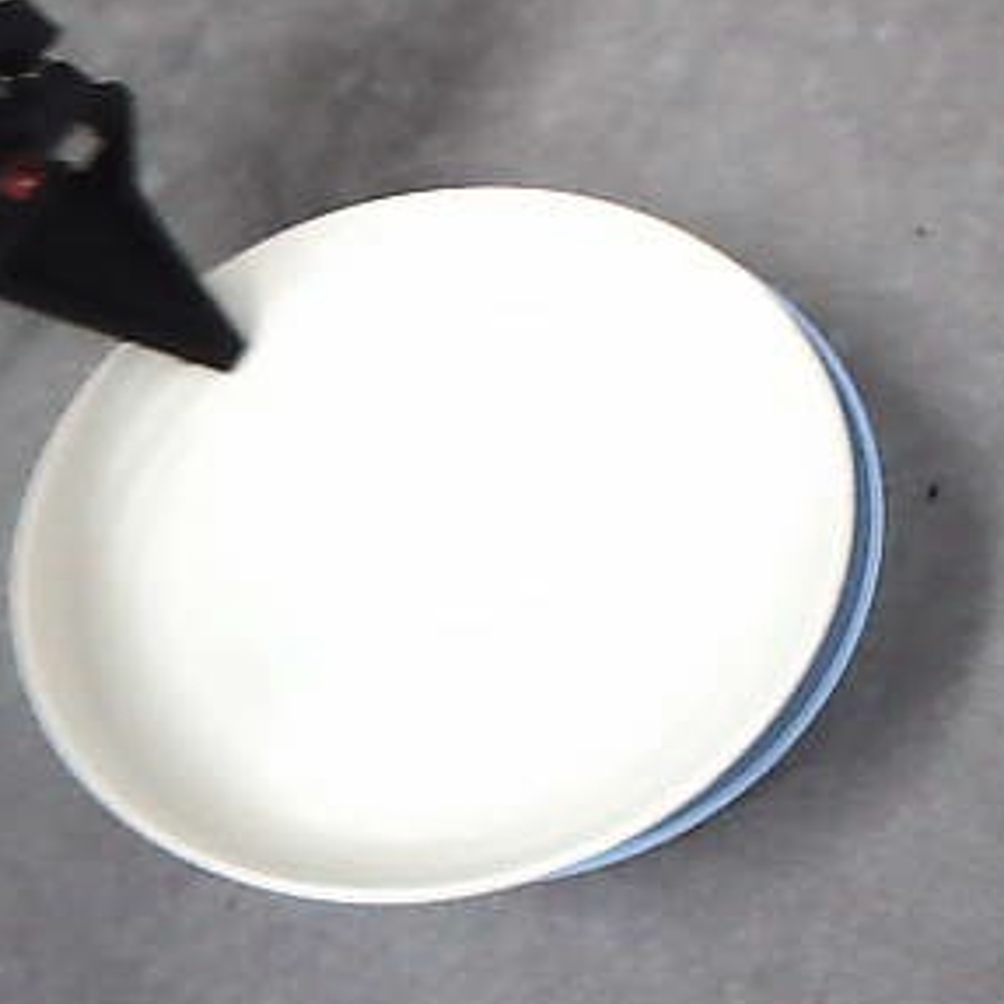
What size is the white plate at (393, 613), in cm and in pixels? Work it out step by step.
Actual span ≈ 20.9 cm
Edge pixels: (78, 774), (792, 319)
Apparent span = √((792 - 78)² + (774 - 319)²) = 847 px
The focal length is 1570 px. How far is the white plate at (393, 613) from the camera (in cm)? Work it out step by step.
Distance from the camera = focal length · actual span / apparent span = 1570 · 20.9 / 847 = 38.7 cm
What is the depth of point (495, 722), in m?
0.398
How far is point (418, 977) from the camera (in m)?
0.392
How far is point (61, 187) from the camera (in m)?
0.390
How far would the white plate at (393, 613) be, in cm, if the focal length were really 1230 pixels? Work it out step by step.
Distance from the camera = focal length · actual span / apparent span = 1230 · 20.9 / 847 = 30.4 cm
